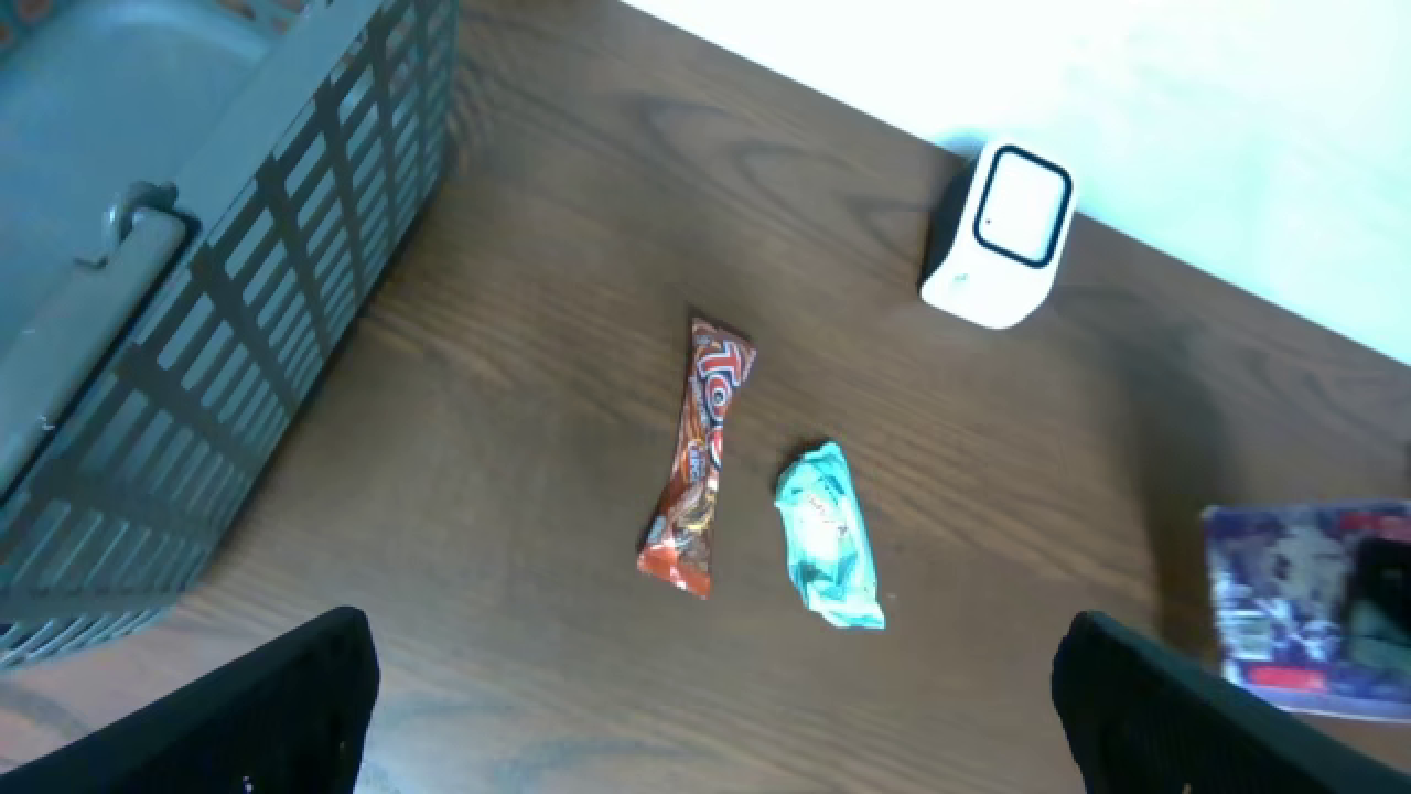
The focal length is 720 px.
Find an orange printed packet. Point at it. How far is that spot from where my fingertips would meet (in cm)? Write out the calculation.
Where the fingertips would meet: pixel (703, 650), depth ≈ 9.5 cm
Orange printed packet: pixel (673, 559), depth ≈ 45.3 cm
Ahead = object depth − fingertip depth = 45.3 − 9.5 = 35.8 cm
Right of the fingertips ≈ -2.2 cm
Down from the fingertips ≈ 6.8 cm
Total distance = √(ahead² + right² + down²) = √(35.8² + (-2.2)² + 6.8²) = 36.5 cm
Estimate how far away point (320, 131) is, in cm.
26.1
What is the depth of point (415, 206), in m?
0.46
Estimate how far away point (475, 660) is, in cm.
41.6
